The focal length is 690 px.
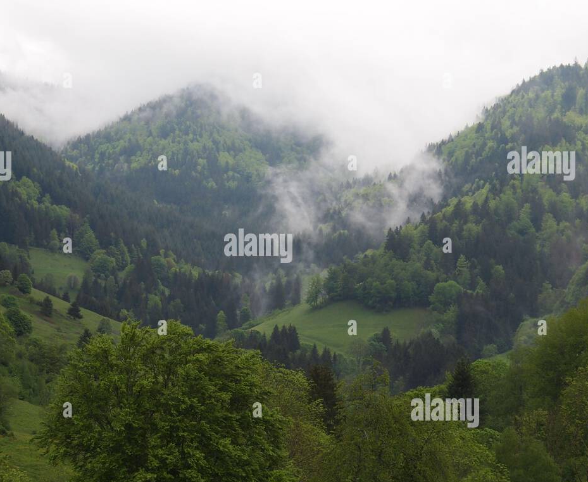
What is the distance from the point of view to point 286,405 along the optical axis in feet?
209

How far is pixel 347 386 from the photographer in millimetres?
39213

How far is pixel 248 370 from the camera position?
4363cm

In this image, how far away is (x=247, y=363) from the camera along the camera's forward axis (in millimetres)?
44177

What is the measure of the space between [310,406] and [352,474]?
33.8 m

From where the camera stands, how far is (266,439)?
142ft

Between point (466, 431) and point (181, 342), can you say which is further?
point (466, 431)

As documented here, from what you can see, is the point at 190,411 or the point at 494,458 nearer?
the point at 190,411

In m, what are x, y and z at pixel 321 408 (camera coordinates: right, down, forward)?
(2.91, 17.57, 71.44)

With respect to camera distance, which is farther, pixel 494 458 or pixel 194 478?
pixel 494 458

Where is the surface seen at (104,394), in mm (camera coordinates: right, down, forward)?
(-11203, 9052, 39585)

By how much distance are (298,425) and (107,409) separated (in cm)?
2074

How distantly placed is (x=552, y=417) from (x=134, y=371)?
41.1 metres

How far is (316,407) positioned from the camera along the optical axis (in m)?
70.9

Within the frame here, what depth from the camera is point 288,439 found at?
52.5 meters

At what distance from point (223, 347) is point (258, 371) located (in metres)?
7.45

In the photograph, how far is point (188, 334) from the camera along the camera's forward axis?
43.4 m

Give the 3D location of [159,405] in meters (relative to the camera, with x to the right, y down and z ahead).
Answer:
(-7.82, 9.57, 39.23)

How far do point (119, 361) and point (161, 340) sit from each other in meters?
3.00

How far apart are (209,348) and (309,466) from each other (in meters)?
13.1

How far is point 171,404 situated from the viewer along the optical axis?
127 feet

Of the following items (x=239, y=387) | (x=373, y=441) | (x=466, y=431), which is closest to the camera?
(x=373, y=441)

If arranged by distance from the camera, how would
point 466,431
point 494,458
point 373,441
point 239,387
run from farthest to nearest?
point 466,431 > point 494,458 > point 239,387 > point 373,441
